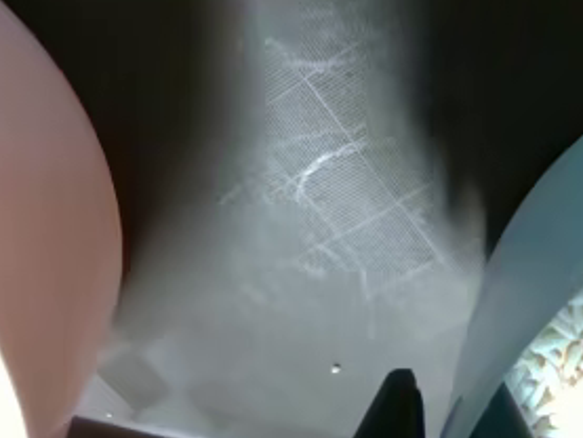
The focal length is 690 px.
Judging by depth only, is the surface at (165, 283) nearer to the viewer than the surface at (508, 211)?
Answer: Nope.
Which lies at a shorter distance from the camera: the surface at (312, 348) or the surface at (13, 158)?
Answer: The surface at (13, 158).
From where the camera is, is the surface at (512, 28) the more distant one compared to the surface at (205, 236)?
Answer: Nope.
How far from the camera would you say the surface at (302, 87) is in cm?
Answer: 10.6cm.
